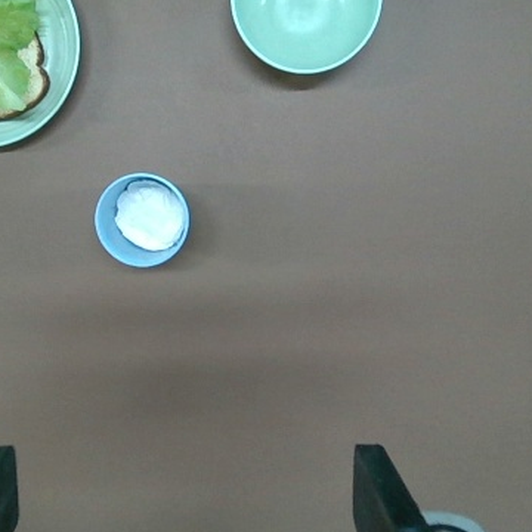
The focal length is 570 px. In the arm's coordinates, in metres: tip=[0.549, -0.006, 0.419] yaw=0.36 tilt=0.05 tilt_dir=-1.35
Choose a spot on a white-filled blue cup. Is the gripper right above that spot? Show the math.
White-filled blue cup: at (127, 253)
Going straight down, the gripper lands at: (217, 243)
Error right in the image ≈ -0.079 m
Error up in the image ≈ 0.002 m
Image right, in the arm's axes = (cos(yaw), sin(yaw)) = (cos(0.36), sin(0.36)) = (0.936, 0.352)
Image up, in the arm's axes = (-sin(yaw), cos(yaw)) = (-0.352, 0.936)
Move = error right × image right + error up × image up = -0.079 × (0.936, 0.352) + 0.002 × (-0.352, 0.936) = (-0.075, -0.026) m
Goal = tip + move = (0.549, -0.006) + (-0.075, -0.026) = (0.474, -0.032) m
Distance to move = √((-0.075)² + (-0.026)²) = 0.079 m
Lined up (within 0.02 m)? 0.079 ≥ 0.02, so no
